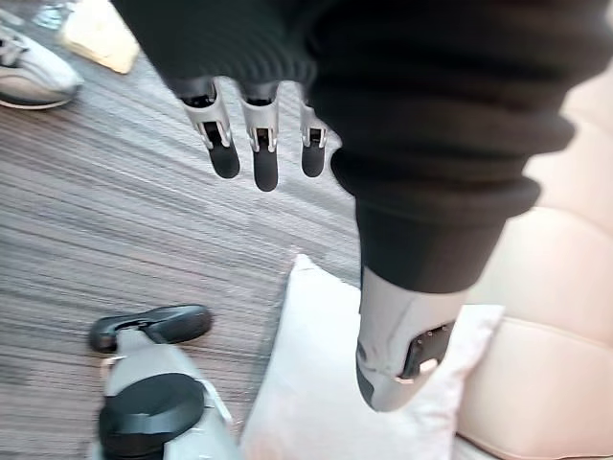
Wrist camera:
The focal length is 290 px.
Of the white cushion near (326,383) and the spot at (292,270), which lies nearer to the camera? The white cushion near (326,383) sits closer.
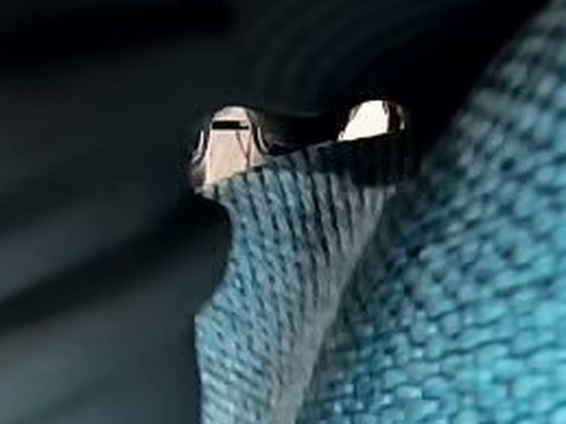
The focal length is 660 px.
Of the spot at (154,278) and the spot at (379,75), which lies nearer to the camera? The spot at (154,278) sits closer.
